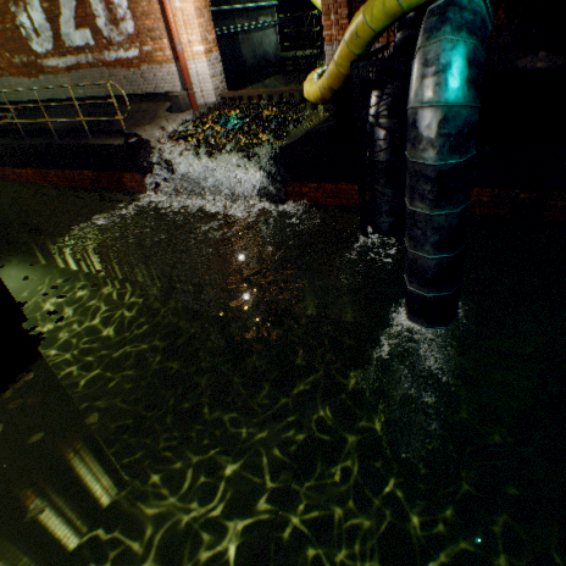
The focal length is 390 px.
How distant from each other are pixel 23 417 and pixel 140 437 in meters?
3.38

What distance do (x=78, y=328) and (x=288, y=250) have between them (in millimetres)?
7295

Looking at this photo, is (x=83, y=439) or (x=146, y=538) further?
(x=146, y=538)

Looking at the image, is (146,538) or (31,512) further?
(146,538)

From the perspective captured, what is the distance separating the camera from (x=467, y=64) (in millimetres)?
3015

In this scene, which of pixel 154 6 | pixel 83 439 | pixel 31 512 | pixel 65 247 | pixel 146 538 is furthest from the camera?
pixel 65 247

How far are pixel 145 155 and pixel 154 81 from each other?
296cm

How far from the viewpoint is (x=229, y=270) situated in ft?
34.3

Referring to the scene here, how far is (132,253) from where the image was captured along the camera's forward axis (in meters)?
11.6

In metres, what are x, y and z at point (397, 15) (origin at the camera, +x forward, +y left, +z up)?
(4.45, -1.39, 3.27)

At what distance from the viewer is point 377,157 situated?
5.61m

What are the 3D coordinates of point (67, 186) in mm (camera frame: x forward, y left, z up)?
(11139, 5911, 2731)

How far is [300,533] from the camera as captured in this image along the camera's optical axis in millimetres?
6812

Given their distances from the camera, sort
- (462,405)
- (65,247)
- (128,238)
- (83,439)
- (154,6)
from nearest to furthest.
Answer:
(83,439)
(462,405)
(154,6)
(128,238)
(65,247)

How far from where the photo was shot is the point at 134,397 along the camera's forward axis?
9.66m

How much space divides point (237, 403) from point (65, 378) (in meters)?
4.73

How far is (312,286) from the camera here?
9.18 metres

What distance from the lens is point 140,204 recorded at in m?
10.2

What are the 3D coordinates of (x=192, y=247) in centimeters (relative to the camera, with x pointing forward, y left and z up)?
(1029, 232, 97)

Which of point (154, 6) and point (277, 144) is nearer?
point (277, 144)

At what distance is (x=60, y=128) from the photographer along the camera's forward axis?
11.3 metres

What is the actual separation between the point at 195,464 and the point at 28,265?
10850 millimetres

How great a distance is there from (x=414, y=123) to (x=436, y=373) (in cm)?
314
